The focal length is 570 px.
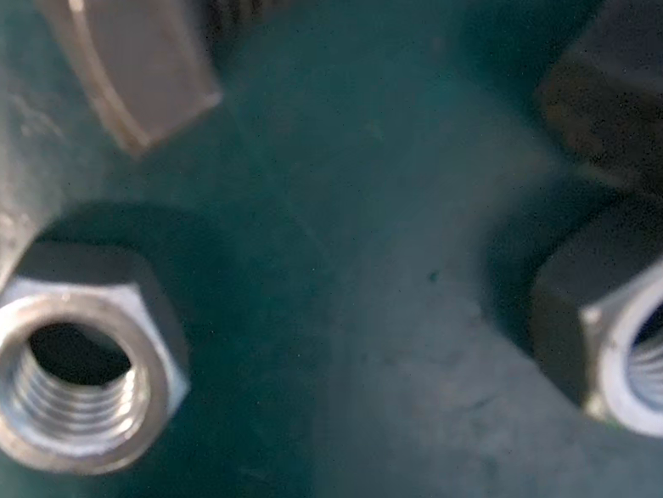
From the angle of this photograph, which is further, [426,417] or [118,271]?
[426,417]

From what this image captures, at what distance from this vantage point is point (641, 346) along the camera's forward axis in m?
0.09

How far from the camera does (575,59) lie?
6.3cm

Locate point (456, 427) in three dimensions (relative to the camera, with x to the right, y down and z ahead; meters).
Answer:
(0.016, 0.023, 0.086)

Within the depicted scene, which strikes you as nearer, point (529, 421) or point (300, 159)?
point (300, 159)

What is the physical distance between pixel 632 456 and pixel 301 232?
2.33 inches

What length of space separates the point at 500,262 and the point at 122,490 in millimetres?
58

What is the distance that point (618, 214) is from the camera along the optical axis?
0.08 meters

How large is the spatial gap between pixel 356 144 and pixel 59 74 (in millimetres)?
34

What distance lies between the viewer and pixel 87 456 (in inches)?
2.32

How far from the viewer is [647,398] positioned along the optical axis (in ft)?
0.26

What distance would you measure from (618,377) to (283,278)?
0.04m

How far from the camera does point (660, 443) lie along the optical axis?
0.10m

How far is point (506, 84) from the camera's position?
0.239 feet

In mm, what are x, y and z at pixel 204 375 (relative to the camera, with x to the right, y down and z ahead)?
(-17, 15, 74)

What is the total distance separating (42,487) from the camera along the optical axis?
72 millimetres

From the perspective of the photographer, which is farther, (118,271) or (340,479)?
(340,479)

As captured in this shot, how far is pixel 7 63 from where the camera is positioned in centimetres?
5.6

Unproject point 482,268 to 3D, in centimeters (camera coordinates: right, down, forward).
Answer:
(1.7, 0.3, 7.9)
